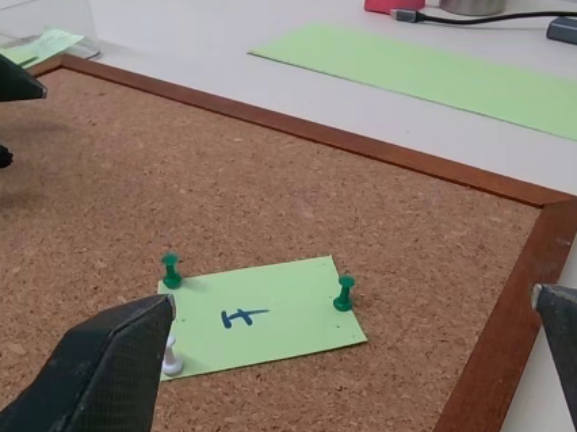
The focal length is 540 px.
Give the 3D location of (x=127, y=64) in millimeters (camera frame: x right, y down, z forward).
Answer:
(-129, -121, 436)

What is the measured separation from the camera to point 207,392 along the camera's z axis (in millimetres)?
177

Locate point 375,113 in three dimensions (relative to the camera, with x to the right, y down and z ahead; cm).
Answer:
(5.8, -6.8, 35.5)

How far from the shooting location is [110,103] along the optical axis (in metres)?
0.359

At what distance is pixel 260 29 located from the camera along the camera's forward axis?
0.499 meters

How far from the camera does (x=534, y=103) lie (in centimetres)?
36.6

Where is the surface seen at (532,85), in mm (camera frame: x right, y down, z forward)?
(180, -96, 390)

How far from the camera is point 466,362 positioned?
18.4 centimetres

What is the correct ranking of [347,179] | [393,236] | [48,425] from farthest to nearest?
[347,179] → [393,236] → [48,425]

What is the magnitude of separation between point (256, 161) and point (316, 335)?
0.421 ft

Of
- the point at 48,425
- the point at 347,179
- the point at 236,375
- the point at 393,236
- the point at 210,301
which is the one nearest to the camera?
the point at 48,425

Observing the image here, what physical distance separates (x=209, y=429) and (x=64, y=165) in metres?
0.191

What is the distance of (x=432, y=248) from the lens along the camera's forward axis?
235 mm

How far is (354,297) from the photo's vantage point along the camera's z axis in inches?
8.35

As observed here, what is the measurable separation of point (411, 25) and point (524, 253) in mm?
342

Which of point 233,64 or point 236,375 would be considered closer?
point 236,375

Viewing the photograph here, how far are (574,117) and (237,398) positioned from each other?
0.300 m

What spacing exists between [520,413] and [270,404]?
3.33 inches

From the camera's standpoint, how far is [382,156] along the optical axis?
0.295 m

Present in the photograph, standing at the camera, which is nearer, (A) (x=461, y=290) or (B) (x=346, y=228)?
(A) (x=461, y=290)

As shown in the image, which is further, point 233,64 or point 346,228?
point 233,64

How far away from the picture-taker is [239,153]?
303 mm

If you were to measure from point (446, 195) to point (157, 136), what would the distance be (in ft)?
0.560
